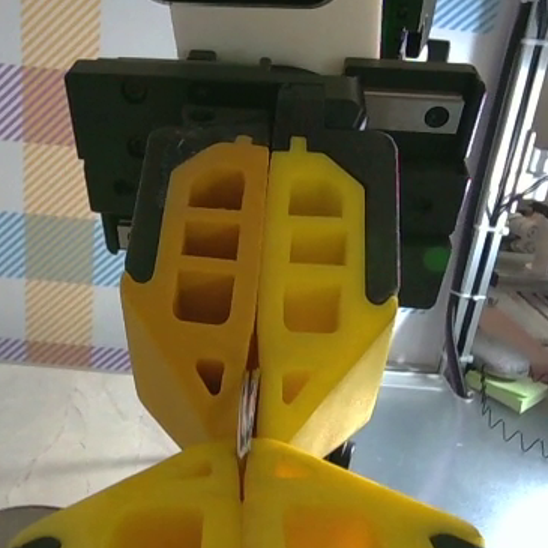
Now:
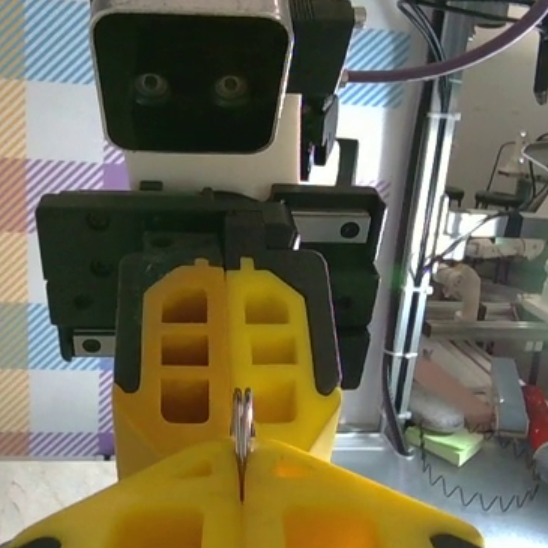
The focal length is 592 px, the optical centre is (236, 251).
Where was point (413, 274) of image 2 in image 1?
[489, 212]
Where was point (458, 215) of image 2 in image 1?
[545, 152]
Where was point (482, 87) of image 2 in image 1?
out of view
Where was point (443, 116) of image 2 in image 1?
[539, 42]
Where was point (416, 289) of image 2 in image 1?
[491, 228]
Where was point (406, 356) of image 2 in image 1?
[473, 298]
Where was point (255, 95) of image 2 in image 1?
moved
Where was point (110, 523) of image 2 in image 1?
on the gripper
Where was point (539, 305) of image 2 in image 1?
out of view
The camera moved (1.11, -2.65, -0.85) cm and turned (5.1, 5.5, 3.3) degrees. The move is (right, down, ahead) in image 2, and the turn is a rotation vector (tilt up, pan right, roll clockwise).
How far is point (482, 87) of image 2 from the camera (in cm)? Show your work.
Same point in image 1: out of view, so can't triangulate
Depth ≈ 366.3 cm
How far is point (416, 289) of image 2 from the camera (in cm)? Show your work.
Same point in image 1: (491, 228)
Lens distortion: small
Corrected for the turn = (491, 228) rotated by (-5.1, -5.5, -3.3) degrees = (426, 268)
Shift in y = 268 − 289 = -21 px
Pixels from centre = 268 − 251 = 17 px
Depth = (focal length × move down − pixels from centre × move ahead) ÷ shift = (592 × (-2.65) − 17 × (-0.85)) ÷ (-21) = (-1568.8 − (-14.45)) ÷ (-21) = -1554.35 ÷ (-21) = 74.0 cm
